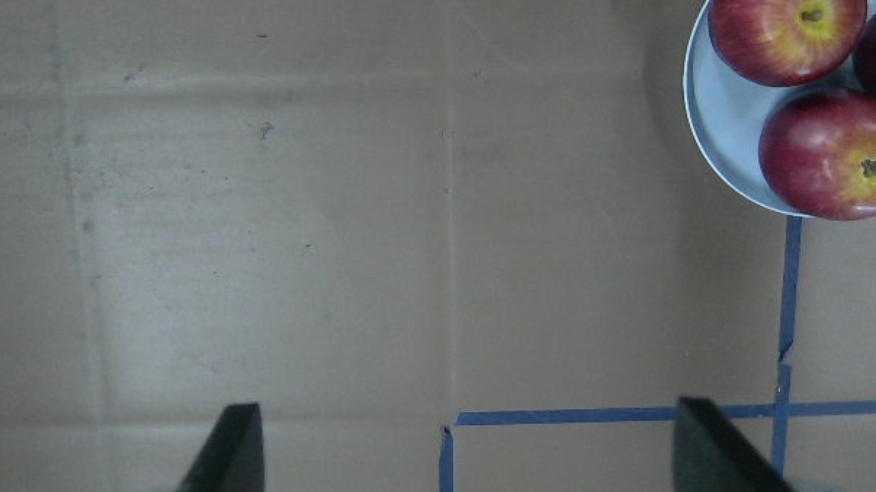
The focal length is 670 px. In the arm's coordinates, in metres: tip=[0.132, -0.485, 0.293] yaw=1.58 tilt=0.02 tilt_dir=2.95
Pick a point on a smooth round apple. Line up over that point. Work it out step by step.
Smooth round apple: pixel (786, 15)
Going straight down, the gripper lands at: (434, 224)
Gap right in the picture ≈ 0.191 m
Gap up in the picture ≈ 0.122 m
Picture right, in the arm's axes = (cos(yaw), sin(yaw)) = (cos(1.58), sin(1.58)) = (-0.009, 1.000)
Picture up, in the arm's axes = (-sin(yaw), cos(yaw)) = (-1.000, -0.009)
Move = gap right * picture right + gap up * picture up = 0.191 * (-0.009, 1.000) + 0.122 * (-1.000, -0.009) = (-0.124, 0.190) m
New position = tip + move = (0.132, -0.485) + (-0.124, 0.190) = (0.008, -0.295) m
Length of the move = sqrt((-0.124)^2 + 0.190^2) = 0.227 m
Lined up before the move (within 0.02 m)? 0.227 >= 0.02, so no
